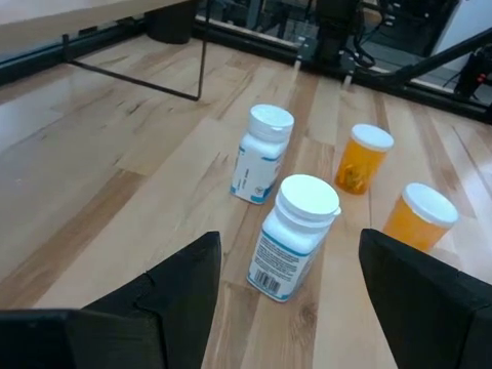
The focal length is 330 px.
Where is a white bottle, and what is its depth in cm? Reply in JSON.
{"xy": [298, 221], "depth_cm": 20.3}
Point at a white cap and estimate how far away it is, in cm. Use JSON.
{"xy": [427, 203], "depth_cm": 25.8}
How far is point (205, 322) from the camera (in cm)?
8.6
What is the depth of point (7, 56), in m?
0.411
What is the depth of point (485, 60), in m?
0.736
